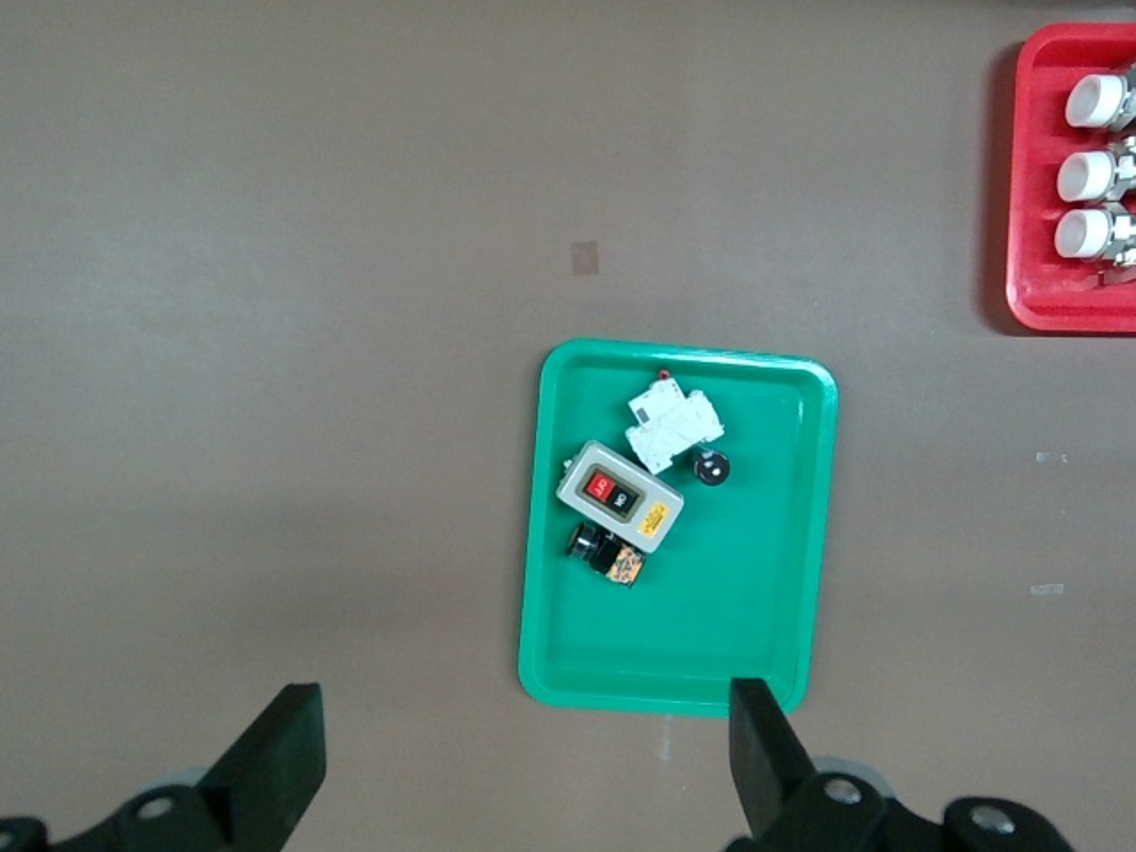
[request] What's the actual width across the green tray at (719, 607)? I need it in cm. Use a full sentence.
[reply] The estimated width of the green tray at (719, 607) is 26.3 centimeters.
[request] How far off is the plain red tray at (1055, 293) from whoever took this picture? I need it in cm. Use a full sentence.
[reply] The z-distance from the camera to the plain red tray at (1055, 293) is 62.7 centimeters.
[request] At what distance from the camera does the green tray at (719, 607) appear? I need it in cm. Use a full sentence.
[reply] The z-distance from the camera to the green tray at (719, 607) is 64.1 centimeters.
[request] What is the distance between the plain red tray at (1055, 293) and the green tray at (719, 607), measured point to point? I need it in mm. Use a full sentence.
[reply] The Euclidean distance from the plain red tray at (1055, 293) to the green tray at (719, 607) measures 423 millimeters.
